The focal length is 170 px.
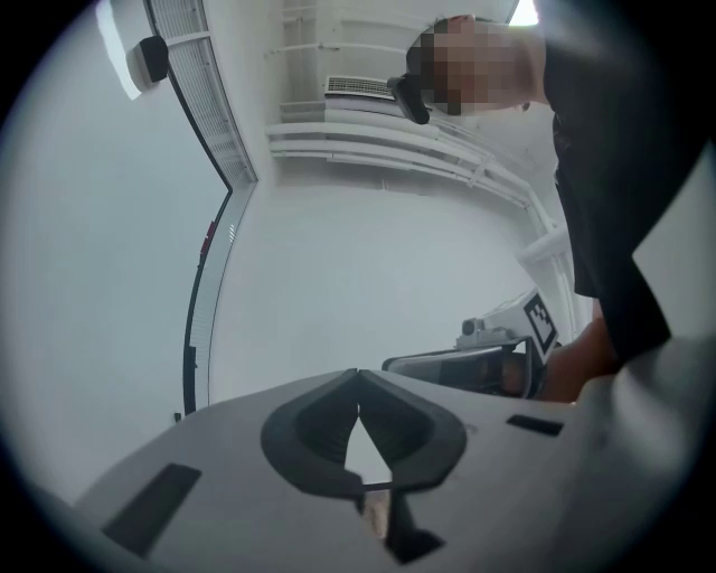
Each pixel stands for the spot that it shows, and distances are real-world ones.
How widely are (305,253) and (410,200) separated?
121.8cm

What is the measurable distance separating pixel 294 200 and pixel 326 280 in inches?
35.70

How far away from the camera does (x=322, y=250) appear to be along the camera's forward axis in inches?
51.85

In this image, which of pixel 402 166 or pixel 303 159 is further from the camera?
pixel 303 159

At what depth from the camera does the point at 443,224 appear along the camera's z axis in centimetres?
158.6

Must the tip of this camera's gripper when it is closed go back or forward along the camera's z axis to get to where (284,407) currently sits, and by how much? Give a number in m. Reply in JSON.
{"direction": "back", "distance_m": 0.055}

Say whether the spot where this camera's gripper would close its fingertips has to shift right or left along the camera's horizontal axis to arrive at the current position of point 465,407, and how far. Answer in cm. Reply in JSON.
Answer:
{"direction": "right", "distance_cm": 3.3}

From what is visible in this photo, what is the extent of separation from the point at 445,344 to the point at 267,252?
1572 mm

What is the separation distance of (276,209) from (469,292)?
1917mm

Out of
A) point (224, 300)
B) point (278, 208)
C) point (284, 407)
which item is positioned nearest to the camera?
point (284, 407)

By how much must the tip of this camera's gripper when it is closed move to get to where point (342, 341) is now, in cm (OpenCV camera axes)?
(-10.9, 31.9, 98.2)

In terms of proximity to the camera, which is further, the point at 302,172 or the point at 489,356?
the point at 302,172

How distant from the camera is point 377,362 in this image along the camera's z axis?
1.068 metres

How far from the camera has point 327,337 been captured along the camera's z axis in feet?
3.581

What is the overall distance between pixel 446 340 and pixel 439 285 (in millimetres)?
447

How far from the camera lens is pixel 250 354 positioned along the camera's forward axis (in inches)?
38.69

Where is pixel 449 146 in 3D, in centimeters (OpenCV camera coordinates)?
(87.5, -135.0, 122.8)

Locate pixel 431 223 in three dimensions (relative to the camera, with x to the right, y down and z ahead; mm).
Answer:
(736, -635, 1564)

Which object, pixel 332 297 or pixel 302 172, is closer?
pixel 332 297

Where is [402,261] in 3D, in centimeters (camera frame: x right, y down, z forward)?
(36.4, -20.6, 136.0)

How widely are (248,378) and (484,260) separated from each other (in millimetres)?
2295

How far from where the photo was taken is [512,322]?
0.132 metres

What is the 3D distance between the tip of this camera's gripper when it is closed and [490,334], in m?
0.138

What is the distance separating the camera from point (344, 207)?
1.505 metres

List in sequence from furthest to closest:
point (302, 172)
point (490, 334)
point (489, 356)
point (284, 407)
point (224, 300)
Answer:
point (302, 172)
point (224, 300)
point (490, 334)
point (489, 356)
point (284, 407)

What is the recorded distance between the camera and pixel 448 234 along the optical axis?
154.2 cm

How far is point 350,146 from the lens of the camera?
1289 mm
